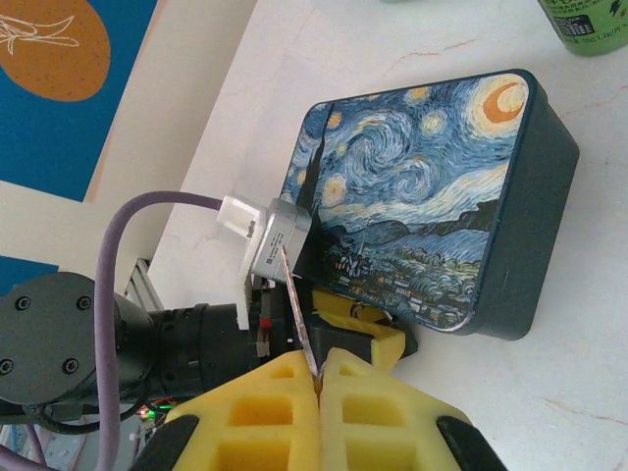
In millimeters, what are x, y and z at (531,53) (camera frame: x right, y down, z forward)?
(149, -122, 257)

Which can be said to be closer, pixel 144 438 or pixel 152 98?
pixel 144 438

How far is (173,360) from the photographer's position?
0.223 metres

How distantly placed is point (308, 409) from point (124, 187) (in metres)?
0.714

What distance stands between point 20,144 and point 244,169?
369 mm

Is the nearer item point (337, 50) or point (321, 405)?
point (321, 405)

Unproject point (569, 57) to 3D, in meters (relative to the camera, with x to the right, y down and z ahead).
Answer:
(0.162, -0.110, 0.238)

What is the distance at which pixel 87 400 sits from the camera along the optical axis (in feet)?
0.581

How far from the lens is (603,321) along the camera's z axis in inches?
7.51

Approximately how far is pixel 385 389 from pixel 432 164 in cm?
15.3

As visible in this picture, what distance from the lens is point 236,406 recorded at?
2.77 inches

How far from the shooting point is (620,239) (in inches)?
7.66

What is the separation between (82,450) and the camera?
0.697m

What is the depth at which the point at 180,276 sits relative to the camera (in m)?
0.590

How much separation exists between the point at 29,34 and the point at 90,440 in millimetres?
675

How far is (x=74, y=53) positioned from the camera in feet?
1.920

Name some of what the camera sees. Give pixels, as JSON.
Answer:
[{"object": "key", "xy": [297, 313]}]

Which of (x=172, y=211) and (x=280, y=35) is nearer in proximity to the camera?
(x=280, y=35)
